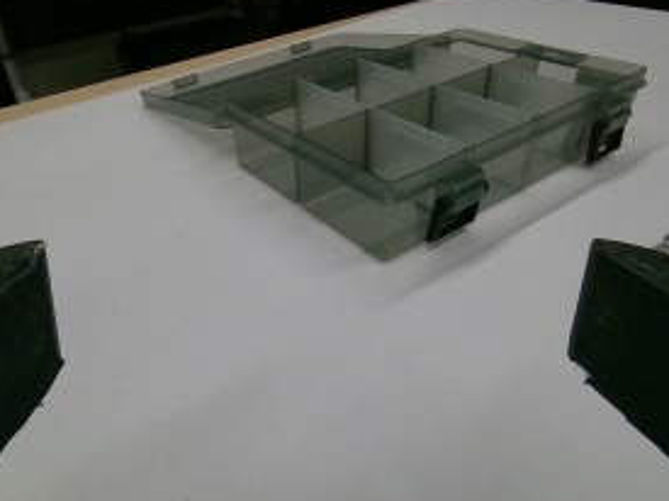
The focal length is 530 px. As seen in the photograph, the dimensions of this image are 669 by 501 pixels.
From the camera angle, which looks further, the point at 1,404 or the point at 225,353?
the point at 225,353

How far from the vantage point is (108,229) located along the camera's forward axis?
0.822 feet

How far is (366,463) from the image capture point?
0.15 metres

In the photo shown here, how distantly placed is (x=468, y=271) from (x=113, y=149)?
23.5 centimetres

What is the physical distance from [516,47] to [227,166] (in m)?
0.20

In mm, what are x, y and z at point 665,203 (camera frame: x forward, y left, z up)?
(272, -158, 23)

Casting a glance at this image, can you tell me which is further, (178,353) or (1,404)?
(178,353)

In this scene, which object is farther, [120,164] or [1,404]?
[120,164]

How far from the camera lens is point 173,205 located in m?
0.27

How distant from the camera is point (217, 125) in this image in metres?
0.30

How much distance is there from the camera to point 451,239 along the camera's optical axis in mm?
245

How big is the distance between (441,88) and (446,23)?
320 millimetres

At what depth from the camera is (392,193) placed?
8.32 inches

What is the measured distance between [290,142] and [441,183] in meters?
0.07

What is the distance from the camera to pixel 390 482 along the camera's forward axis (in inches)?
5.81

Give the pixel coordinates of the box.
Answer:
(419, 122)

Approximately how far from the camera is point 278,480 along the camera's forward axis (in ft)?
0.48

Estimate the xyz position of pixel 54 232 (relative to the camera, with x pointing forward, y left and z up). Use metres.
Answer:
(0.248, 0.139, 0.009)
